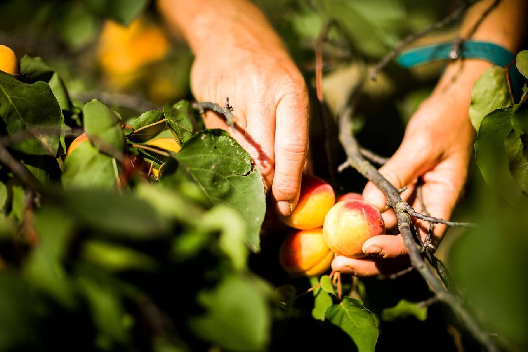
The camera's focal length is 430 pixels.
[request] need width of the red blushed apricot at (352,227)
[reply] about 4.5 centimetres
